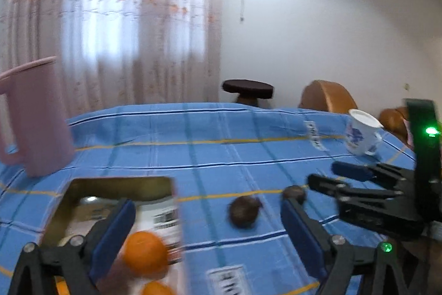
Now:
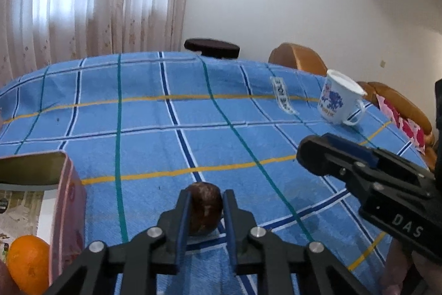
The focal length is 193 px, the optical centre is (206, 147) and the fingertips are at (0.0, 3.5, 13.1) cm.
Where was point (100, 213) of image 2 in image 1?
[193, 219]
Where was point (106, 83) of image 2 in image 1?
[177, 127]
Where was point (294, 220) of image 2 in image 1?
[323, 224]
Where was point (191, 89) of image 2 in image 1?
[245, 135]
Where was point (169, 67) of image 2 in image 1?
[226, 116]
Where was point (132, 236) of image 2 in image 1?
[220, 233]
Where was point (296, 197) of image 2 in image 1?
[326, 209]
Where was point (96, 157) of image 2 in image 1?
[182, 183]
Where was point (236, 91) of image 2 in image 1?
[279, 134]
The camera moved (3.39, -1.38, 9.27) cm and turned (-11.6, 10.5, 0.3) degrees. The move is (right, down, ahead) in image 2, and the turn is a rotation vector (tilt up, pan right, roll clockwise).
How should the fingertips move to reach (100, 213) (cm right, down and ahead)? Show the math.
Match in image 1: (193, 219)
Lens distortion: too large to triangulate
Depth ≈ 14.2 cm
Right of the camera ≈ -9.3 cm
Down from the camera ≈ 5.8 cm
Offset = (right, down, depth) − fingertips = (-9.3, 5.8, 14.2) − (0.0, 3.5, 13.1) = (-9.3, 2.3, 1.1) cm
Would the fingertips close on that exact spot? no
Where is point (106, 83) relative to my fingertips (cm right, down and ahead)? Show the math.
Match in image 1: (177, 127)
Lens distortion: too large to triangulate
Depth ≈ 28.2 cm
Right of the camera ≈ -17.0 cm
Down from the camera ≈ -10.7 cm
Offset = (right, down, depth) − fingertips = (-17.0, -10.7, 28.2) − (0.0, 3.5, 13.1) = (-17.0, -14.2, 15.1) cm
Would the fingertips close on that exact spot? no
